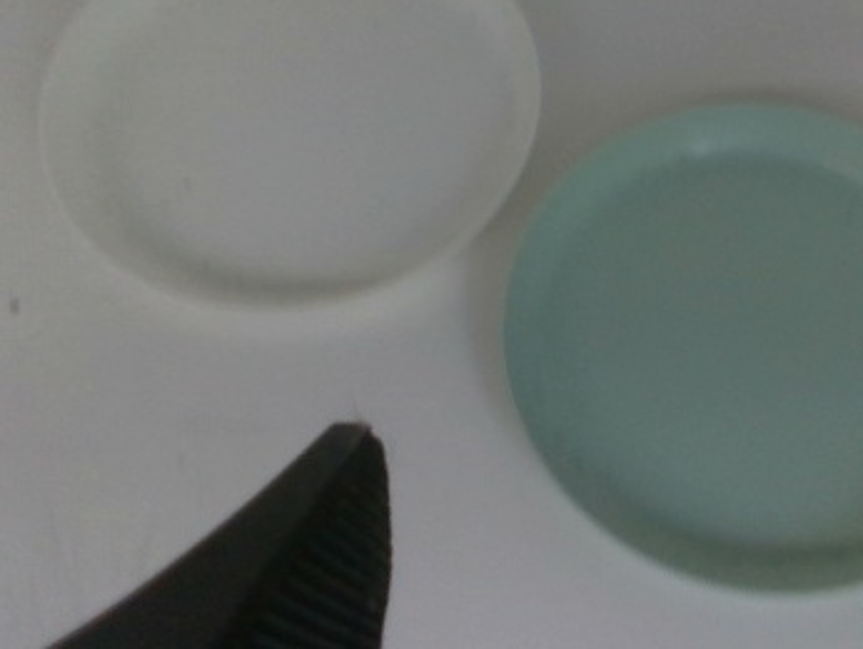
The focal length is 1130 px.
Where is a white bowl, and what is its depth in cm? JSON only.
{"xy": [293, 93], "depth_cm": 45.6}
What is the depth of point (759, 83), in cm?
46.4
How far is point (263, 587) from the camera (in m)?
0.082
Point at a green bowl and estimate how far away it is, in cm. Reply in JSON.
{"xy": [764, 330], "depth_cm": 41.7}
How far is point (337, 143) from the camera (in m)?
0.447
